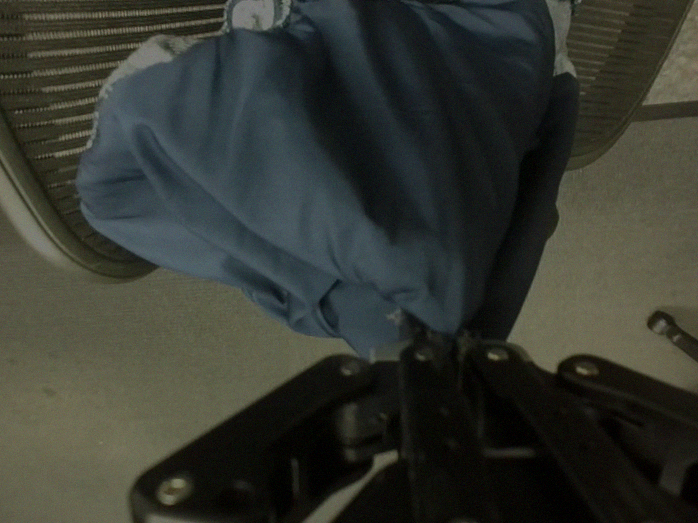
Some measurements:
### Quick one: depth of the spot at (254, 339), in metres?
Approximately 1.60 m

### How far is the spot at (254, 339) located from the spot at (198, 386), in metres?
Approximately 0.29 m

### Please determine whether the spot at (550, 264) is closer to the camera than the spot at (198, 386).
Yep

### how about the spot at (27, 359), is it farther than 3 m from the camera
Nope

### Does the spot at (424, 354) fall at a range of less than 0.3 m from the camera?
Yep

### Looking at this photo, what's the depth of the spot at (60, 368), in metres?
Approximately 1.72 m

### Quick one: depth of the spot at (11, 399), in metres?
Approximately 1.81 m

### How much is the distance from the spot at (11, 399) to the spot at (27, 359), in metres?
Approximately 0.22 m

